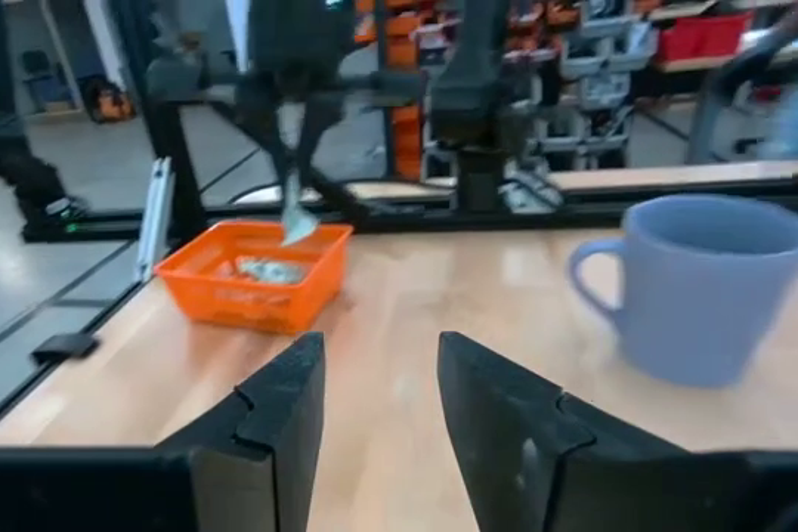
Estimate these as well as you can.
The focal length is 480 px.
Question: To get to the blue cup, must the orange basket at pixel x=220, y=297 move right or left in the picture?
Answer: right

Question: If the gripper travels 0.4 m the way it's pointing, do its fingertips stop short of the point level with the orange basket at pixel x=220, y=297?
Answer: no

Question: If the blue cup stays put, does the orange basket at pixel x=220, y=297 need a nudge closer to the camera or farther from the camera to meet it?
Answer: closer

